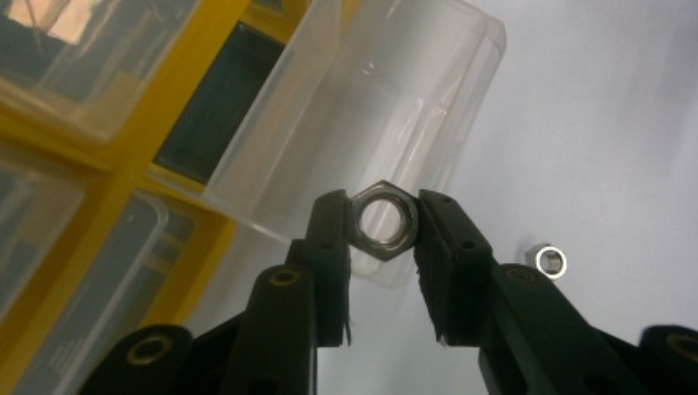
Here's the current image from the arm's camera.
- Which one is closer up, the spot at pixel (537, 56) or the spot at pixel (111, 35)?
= spot at pixel (111, 35)
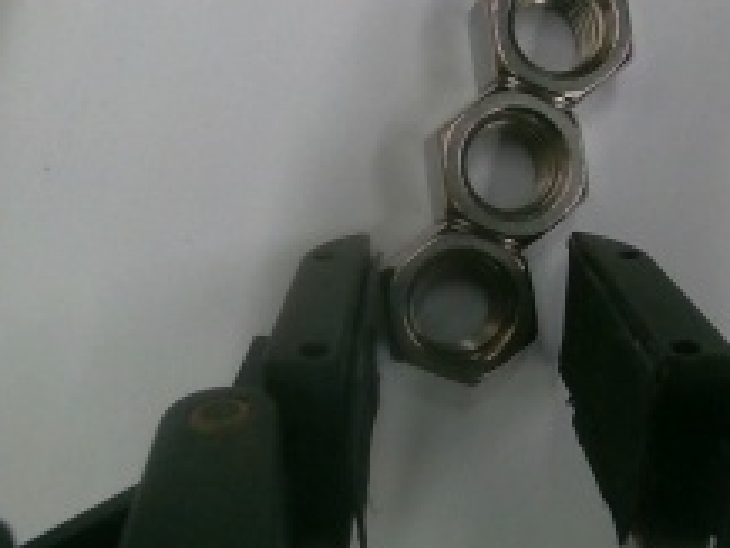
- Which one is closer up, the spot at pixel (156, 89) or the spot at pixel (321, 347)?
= spot at pixel (321, 347)
